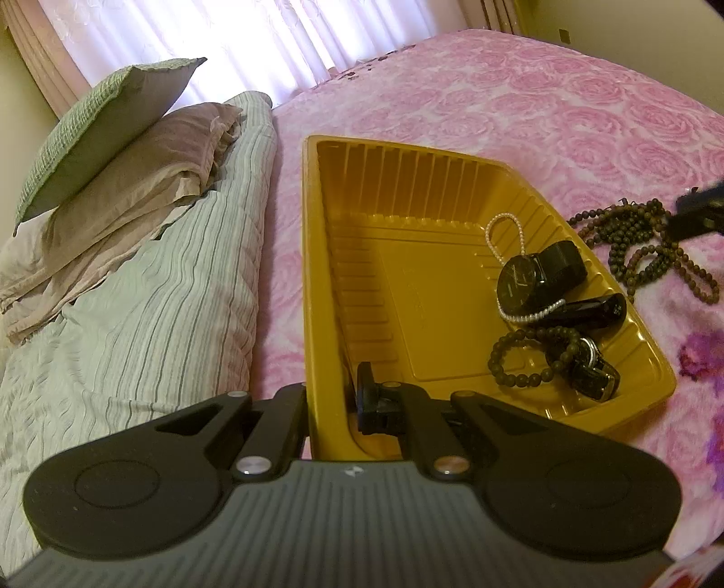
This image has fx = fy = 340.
- Report the depth value at pixel column 388, row 404.
(A) 20.6 centimeters (B) 10.0 centimeters
- B
- How far back from the lens is pixel column 349, row 342?
(A) 19.9 centimeters (B) 42.5 centimeters
- A
- Give the depth of pixel column 117, row 221 relative to the camera.
(A) 48.0 centimeters (B) 25.8 centimeters
- A
- is pixel column 273, row 211 behind pixel column 93, row 412 depth-wise
(A) Yes (B) No
- A
- which one closer to camera, pixel column 371, row 297 or pixel column 438, row 145?
(A) pixel column 438, row 145 (B) pixel column 371, row 297
- B
- Judging from the image, how far is pixel column 349, row 342 from pixel column 117, row 221?
(A) 52.1 centimeters (B) 27.6 centimeters (C) 185.9 centimeters (D) 98.4 centimeters
- A
